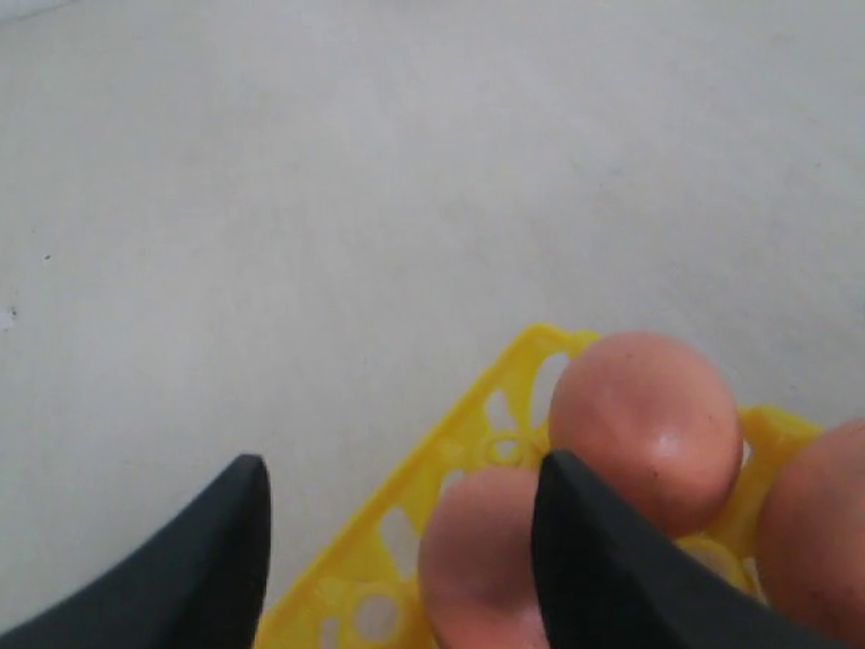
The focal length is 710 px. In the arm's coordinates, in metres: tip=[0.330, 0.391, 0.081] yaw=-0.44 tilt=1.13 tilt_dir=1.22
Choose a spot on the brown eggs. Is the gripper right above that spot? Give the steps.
Brown eggs: at (481, 575)
Spot straight below the gripper: (418, 590)
Offset right in the picture ≈ 0.012 m
Offset up in the picture ≈ 0.000 m
Picture right, in the arm's axes = (cos(yaw), sin(yaw)) = (cos(-0.44), sin(-0.44)) = (0.905, -0.426)
Picture up, in the arm's axes = (-sin(yaw), cos(yaw)) = (0.426, 0.905)
Move = offset right × picture right + offset up × picture up = 0.012 × (0.905, -0.426) + 0.000 × (0.426, 0.905) = (0.011, -0.005) m
New position = tip + move = (0.330, 0.391) + (0.011, -0.005) = (0.341, 0.386) m
Distance to move = √(0.011² + (-0.005)²) = 0.012 m
Lined up (within 0.02 m)? 0.012 < 0.02, so yes
